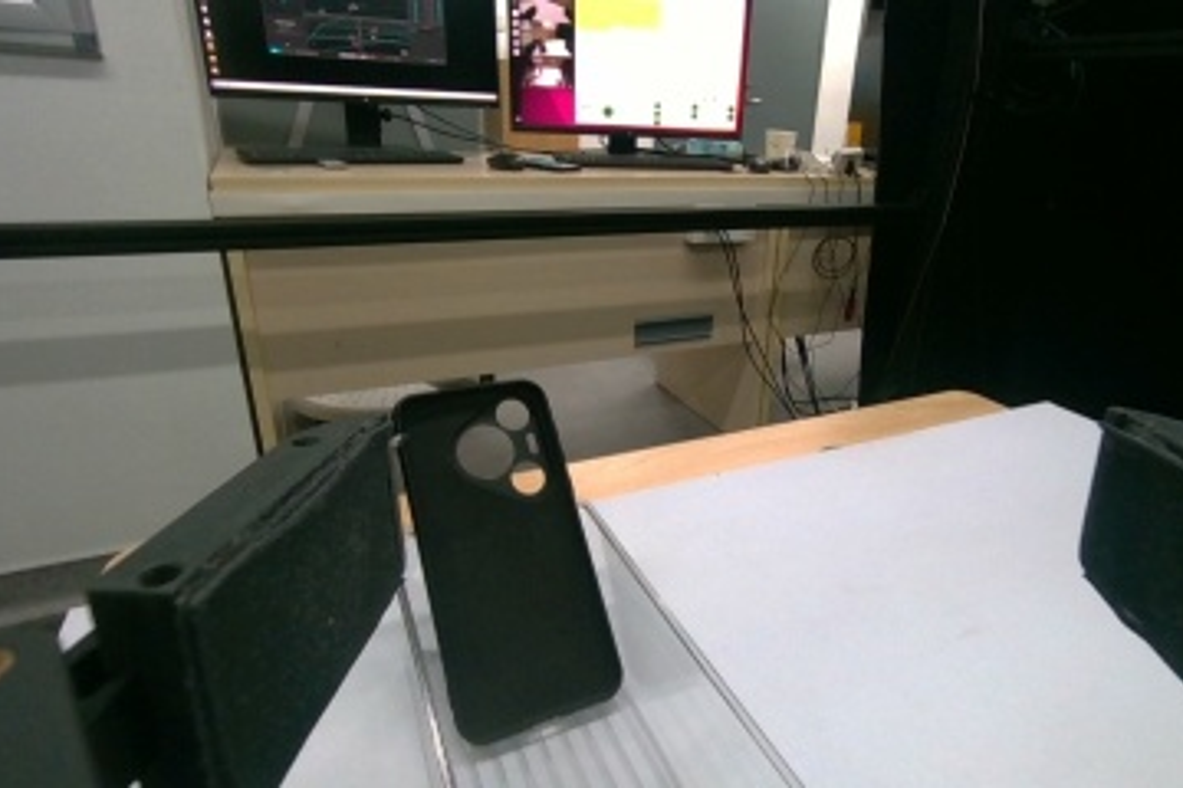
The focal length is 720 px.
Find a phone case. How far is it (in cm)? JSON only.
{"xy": [504, 556], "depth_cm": 34.3}
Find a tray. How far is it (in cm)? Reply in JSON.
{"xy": [691, 704], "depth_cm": 27.7}
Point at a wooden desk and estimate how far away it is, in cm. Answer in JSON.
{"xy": [510, 280], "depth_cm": 149.7}
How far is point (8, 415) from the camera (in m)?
1.16
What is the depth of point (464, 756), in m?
0.30
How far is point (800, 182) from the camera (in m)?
1.69
